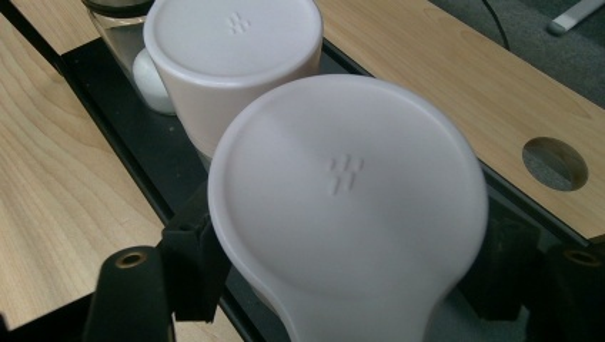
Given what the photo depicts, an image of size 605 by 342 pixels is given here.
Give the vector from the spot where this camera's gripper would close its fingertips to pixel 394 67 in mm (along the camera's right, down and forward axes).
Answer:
(79, -104, 180)

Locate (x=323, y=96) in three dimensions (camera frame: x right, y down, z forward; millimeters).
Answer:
(5, -17, 71)

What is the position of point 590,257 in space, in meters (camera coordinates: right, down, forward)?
(0.059, 0.018, 0.063)

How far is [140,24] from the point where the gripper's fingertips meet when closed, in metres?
0.15

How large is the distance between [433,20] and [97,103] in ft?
1.08

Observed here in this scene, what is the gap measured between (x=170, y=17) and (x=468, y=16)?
1.53 meters

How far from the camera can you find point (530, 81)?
0.29m

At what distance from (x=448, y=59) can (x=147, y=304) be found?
1.072 ft

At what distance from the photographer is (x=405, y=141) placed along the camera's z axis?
66mm

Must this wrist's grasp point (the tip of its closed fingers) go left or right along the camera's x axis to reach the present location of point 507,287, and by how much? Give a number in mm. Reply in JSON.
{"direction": "right", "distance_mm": 37}

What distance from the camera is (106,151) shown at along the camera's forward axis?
244 mm

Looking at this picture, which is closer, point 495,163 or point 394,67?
point 495,163

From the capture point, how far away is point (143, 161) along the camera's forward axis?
0.742 ft

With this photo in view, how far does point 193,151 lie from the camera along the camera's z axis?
23.0 cm

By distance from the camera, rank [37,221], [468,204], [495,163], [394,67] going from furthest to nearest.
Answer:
[394,67], [495,163], [37,221], [468,204]

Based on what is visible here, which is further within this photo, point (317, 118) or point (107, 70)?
point (107, 70)

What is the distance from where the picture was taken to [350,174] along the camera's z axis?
63 millimetres

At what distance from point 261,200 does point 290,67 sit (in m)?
0.05

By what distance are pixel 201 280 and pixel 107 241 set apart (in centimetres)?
18.1

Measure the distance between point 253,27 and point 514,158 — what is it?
0.792 ft

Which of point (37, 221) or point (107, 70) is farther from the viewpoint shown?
point (107, 70)

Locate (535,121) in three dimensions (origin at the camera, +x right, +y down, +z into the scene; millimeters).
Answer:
(203, -43, 267)

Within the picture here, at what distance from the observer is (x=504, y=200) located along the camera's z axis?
21.7 cm

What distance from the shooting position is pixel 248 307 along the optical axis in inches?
7.15

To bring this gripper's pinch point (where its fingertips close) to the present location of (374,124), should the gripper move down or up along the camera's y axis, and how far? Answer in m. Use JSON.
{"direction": "up", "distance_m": 0.017}

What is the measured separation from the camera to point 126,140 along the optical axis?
9.22 inches

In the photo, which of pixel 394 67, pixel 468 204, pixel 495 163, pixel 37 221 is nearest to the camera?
pixel 468 204
